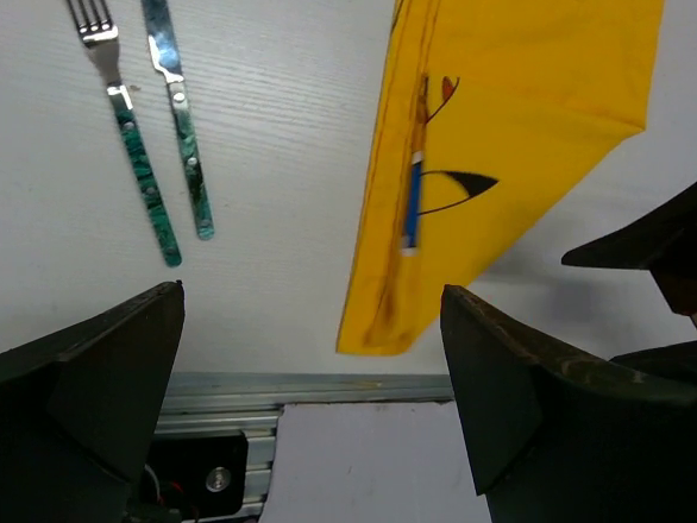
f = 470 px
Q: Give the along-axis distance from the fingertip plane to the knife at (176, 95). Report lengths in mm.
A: Estimated 210 mm.
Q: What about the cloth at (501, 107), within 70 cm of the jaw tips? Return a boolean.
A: true
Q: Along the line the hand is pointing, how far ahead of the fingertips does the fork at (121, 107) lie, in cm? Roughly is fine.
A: 19 cm ahead.
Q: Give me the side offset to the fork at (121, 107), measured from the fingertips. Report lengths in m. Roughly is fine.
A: Looks like 0.14 m to the left.
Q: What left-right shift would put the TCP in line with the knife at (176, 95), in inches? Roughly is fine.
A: I'd say 4 in to the left.
